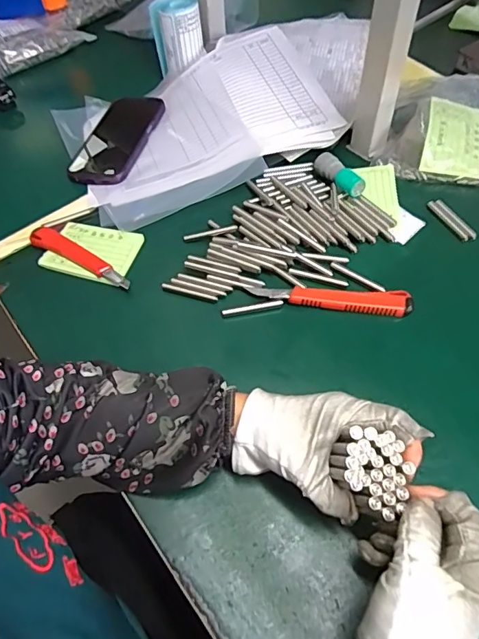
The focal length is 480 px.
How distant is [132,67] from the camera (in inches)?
31.80

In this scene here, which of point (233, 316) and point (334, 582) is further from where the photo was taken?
point (233, 316)

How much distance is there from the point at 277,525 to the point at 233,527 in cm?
3.3

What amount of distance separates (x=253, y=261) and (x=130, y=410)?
21.3 centimetres

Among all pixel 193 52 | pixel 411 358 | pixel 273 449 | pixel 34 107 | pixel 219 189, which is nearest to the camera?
pixel 273 449

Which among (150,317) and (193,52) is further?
(193,52)

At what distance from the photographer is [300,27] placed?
2.366ft

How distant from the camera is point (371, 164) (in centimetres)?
57.2

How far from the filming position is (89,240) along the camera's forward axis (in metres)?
0.527

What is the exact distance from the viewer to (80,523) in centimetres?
50.1

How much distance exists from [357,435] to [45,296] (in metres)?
0.347

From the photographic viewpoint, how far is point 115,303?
47.9 cm

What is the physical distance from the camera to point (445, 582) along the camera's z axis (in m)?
0.262

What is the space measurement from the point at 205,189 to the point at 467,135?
299mm

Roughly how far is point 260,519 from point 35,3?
2.974 feet

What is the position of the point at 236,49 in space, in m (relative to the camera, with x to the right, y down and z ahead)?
(-0.006, -0.374, 0.667)

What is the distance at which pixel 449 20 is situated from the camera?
754mm

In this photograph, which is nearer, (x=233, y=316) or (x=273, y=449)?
(x=273, y=449)

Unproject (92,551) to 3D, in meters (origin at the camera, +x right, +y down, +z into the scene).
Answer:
(-0.145, 0.227, 0.461)

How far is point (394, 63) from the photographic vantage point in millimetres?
509

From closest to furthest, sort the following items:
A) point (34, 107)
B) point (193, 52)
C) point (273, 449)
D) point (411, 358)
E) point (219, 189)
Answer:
point (273, 449)
point (411, 358)
point (219, 189)
point (193, 52)
point (34, 107)

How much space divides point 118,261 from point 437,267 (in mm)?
323

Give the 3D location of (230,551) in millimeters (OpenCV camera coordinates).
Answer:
(-8, 166, 346)
